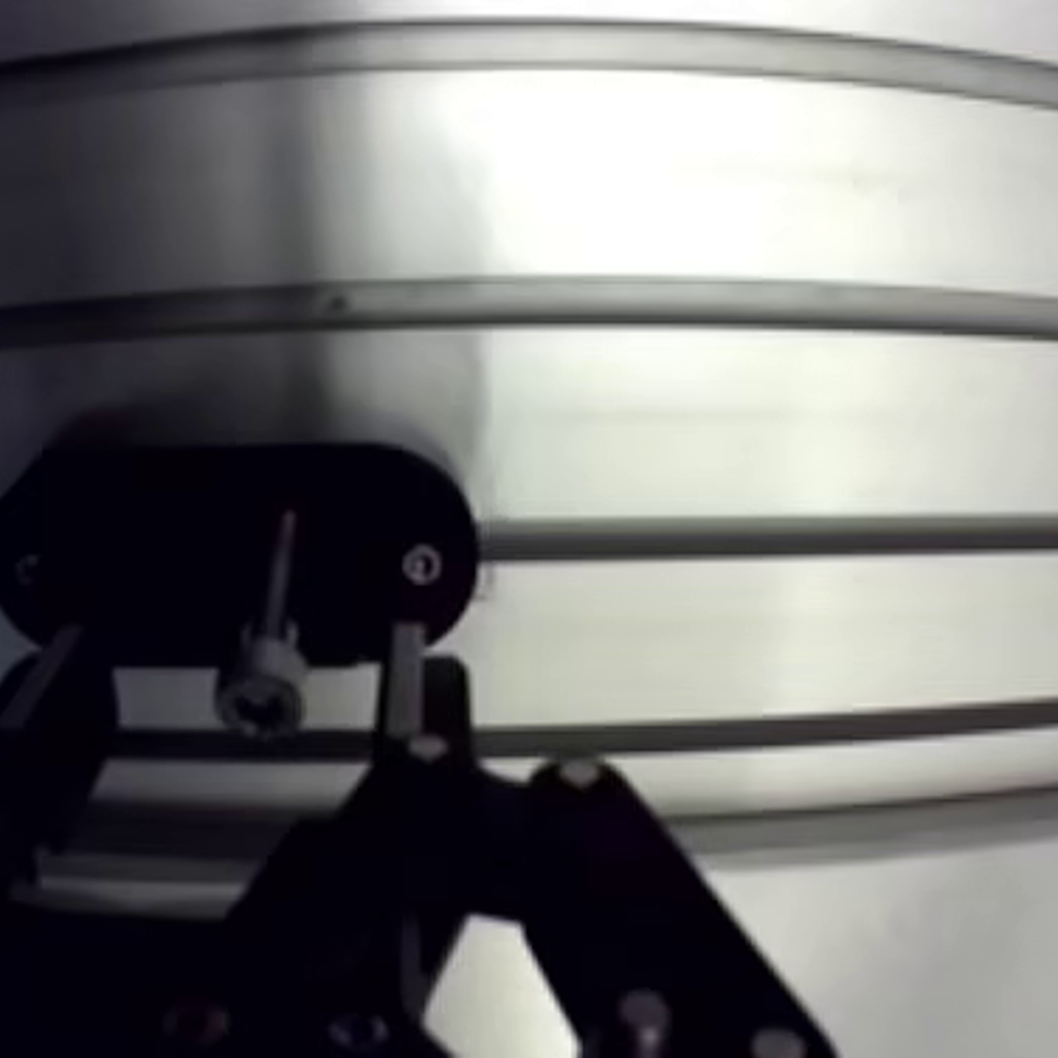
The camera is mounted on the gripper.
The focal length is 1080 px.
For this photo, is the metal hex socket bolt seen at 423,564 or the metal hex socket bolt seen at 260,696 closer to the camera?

The metal hex socket bolt seen at 260,696.

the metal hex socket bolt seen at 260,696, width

1.3 centimeters.

